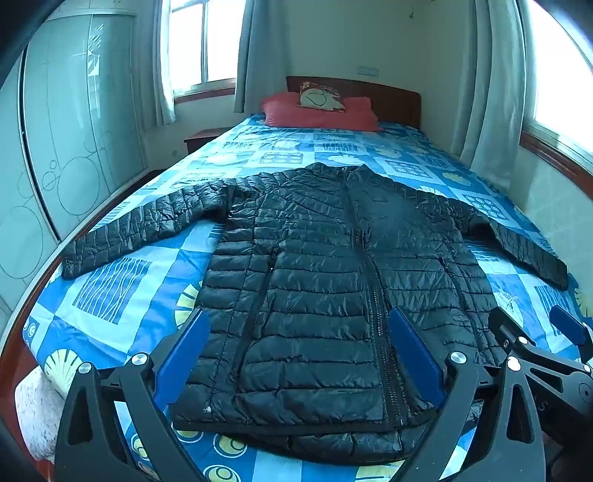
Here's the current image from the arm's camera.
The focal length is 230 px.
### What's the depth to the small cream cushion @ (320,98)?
134.7 centimeters

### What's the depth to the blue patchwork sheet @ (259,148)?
92.7 centimeters

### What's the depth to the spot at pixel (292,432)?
16.2 centimeters

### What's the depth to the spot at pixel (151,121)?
170.1 centimeters

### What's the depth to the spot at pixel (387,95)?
148.5 centimeters

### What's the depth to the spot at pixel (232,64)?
155.4 centimeters

